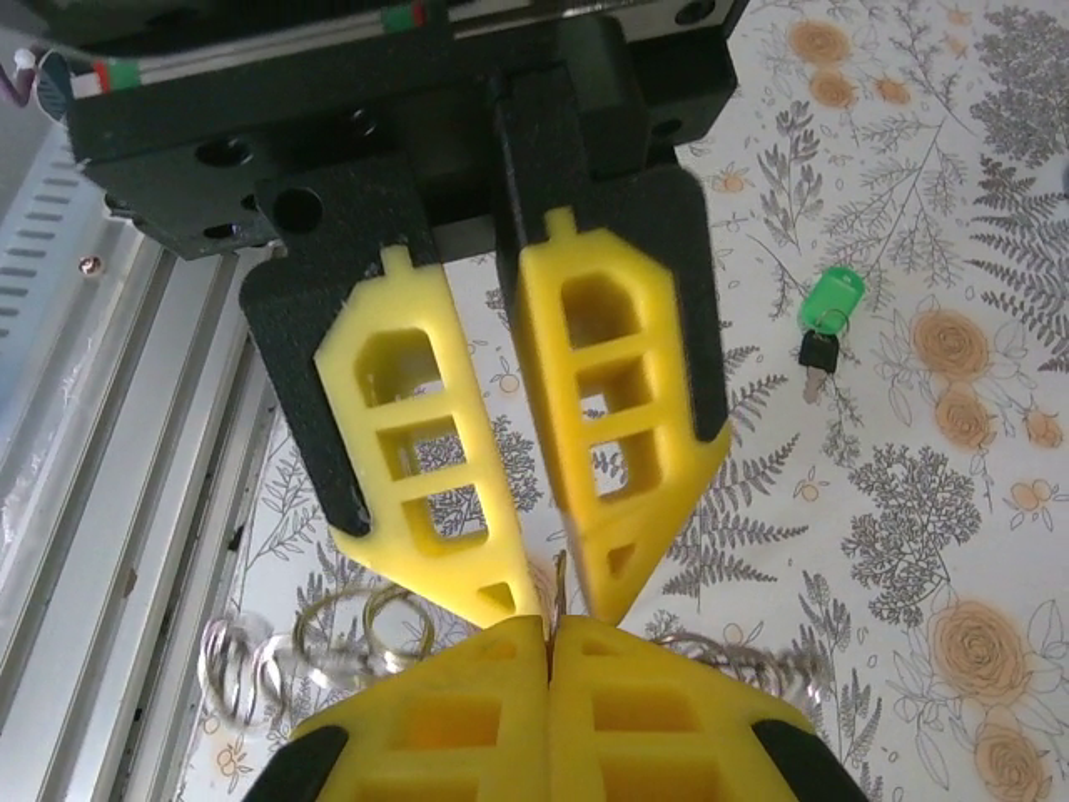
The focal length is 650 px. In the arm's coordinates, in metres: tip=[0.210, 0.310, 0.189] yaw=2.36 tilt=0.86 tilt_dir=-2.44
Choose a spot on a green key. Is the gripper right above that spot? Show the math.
Green key: at (830, 308)
Going straight down, the gripper lands at: (502, 673)
Error right in the image ≈ 0.161 m
Error up in the image ≈ 0.163 m
Image right, in the arm's axes = (cos(yaw), sin(yaw)) = (cos(2.36), sin(2.36)) = (-0.710, 0.704)
Image up, in the arm's axes = (-sin(yaw), cos(yaw)) = (-0.704, -0.710)
Move = error right · image right + error up · image up = 0.161 · (-0.710, 0.704) + 0.163 · (-0.704, -0.710) = (-0.229, -0.002) m
Goal = tip + move = (0.210, 0.310) + (-0.229, -0.002) = (-0.019, 0.308) m
Distance to move = √((-0.229)² + (-0.002)²) = 0.229 m
Lined up (within 0.02 m)? 0.229 ≥ 0.02, so no
